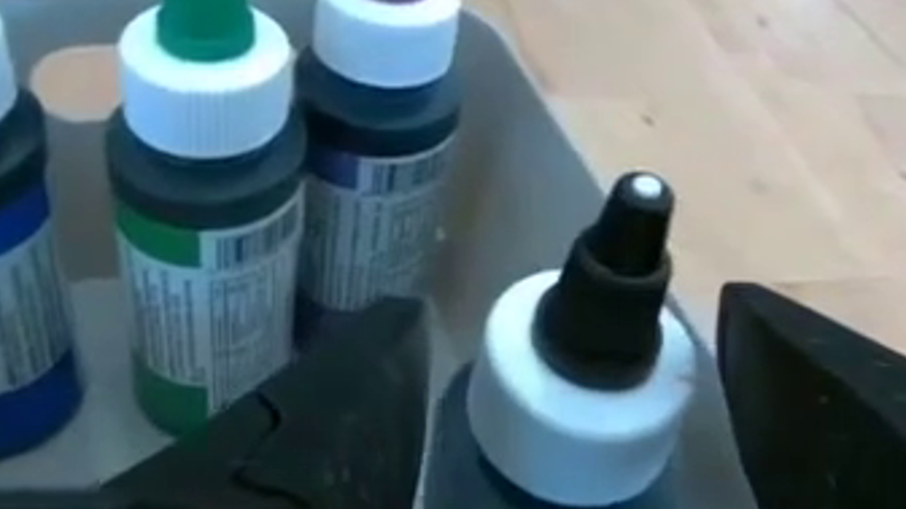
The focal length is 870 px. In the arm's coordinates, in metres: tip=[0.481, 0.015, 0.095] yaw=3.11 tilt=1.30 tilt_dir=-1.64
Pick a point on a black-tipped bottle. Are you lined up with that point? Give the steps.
Black-tipped bottle: at (575, 405)
Spot straight below the gripper: (575, 312)
Gap right in the picture ≈ -0.001 m
Gap up in the picture ≈ -0.016 m
Picture right, in the arm's axes = (cos(yaw), sin(yaw)) = (cos(3.11), sin(3.11)) = (-1.000, 0.032)
Picture up, in the arm's axes = (-sin(yaw), cos(yaw)) = (-0.032, -1.000)
Move = gap right * picture right + gap up * picture up = -0.001 * (-1.000, 0.032) + (-0.016) * (-0.032, -1.000) = (0.002, 0.016) m
Goal = tip + move = (0.481, 0.015) + (0.002, 0.016) = (0.483, 0.031) m
Distance to move = sqrt(0.002^2 + 0.016^2) = 0.016 m
Lined up (within 0.02 m)? 0.016 < 0.02, so yes
